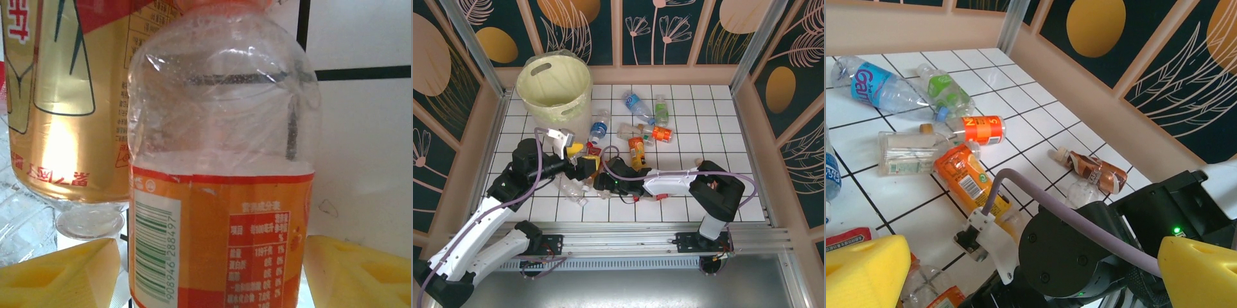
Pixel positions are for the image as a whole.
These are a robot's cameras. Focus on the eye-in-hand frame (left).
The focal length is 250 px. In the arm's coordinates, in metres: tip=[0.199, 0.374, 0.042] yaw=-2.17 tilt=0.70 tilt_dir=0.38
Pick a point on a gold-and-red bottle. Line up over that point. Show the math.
Gold-and-red bottle: at (64, 95)
Where the gripper would land: (210, 250)
Error right in the picture: about -0.033 m
Error up in the picture: about 0.056 m
Picture right, in the arm's axes = (cos(yaw), sin(yaw)) = (cos(-2.17), sin(-2.17)) = (-0.564, -0.826)
Picture up, in the arm's axes = (-sin(yaw), cos(yaw)) = (0.826, -0.564)
Move = error right * picture right + error up * picture up = -0.033 * (-0.564, -0.826) + 0.056 * (0.826, -0.564) = (0.065, -0.004) m
Goal = tip + move = (0.199, 0.374) + (0.065, -0.004) = (0.264, 0.370) m
Distance to move = sqrt(0.065^2 + (-0.004)^2) = 0.065 m
Lined up to begin with (within 0.02 m)? 0.065 >= 0.02, so no
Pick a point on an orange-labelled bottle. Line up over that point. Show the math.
Orange-labelled bottle: at (222, 192)
Where the gripper would land: (210, 250)
Error right in the picture: about 0.019 m
Error up in the picture: about 0.029 m
Picture right, in the arm's axes = (cos(yaw), sin(yaw)) = (cos(-2.17), sin(-2.17)) = (-0.564, -0.826)
Picture up, in the arm's axes = (-sin(yaw), cos(yaw)) = (0.826, -0.564)
Move = error right * picture right + error up * picture up = 0.019 * (-0.564, -0.826) + 0.029 * (0.826, -0.564) = (0.013, -0.032) m
Goal = tip + move = (0.199, 0.374) + (0.013, -0.032) = (0.212, 0.342) m
Distance to move = sqrt(0.013^2 + (-0.032)^2) = 0.035 m
Lined up to begin with (within 0.02 m)? 0.035 >= 0.02, so no
